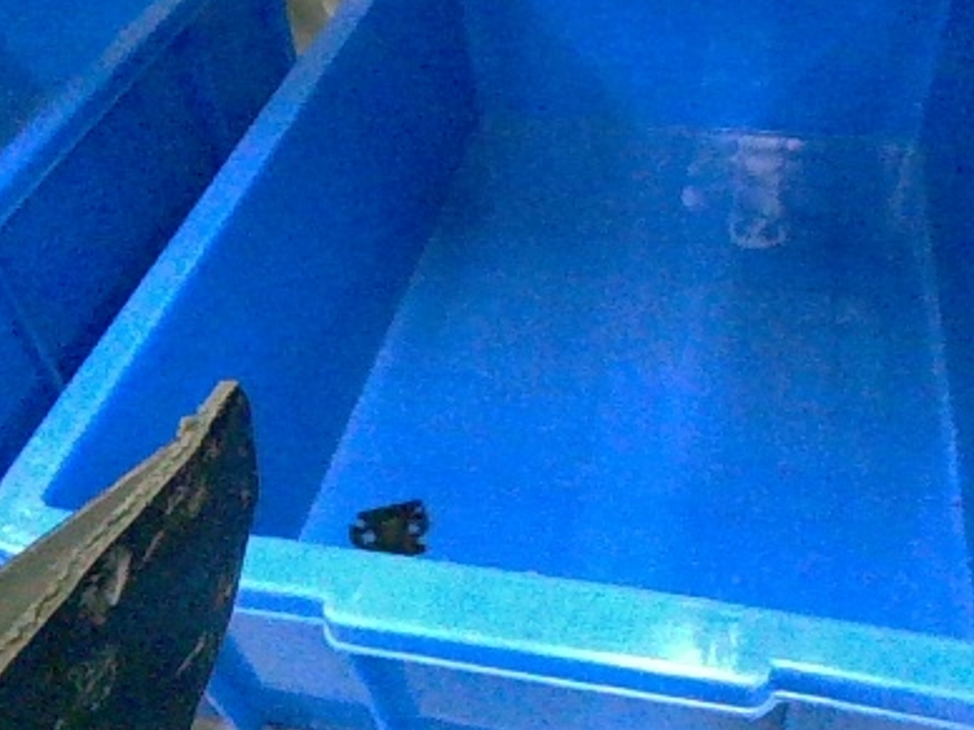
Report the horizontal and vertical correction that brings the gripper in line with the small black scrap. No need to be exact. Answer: Jog 10 cm left and 30 cm down.
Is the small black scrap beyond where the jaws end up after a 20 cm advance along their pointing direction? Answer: yes
